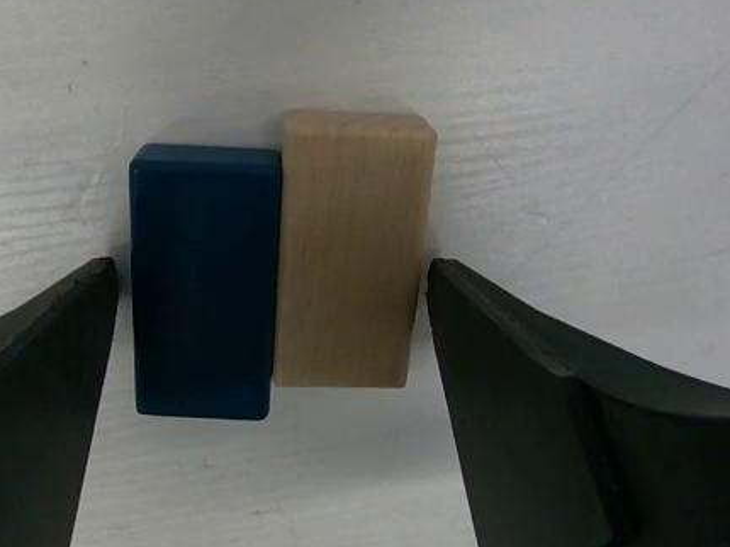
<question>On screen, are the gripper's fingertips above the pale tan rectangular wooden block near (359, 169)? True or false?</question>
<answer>false</answer>
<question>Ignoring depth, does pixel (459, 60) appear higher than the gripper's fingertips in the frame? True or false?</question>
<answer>true</answer>
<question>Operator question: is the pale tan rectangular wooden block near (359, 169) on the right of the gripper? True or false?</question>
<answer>true</answer>
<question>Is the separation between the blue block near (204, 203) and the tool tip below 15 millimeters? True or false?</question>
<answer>false</answer>
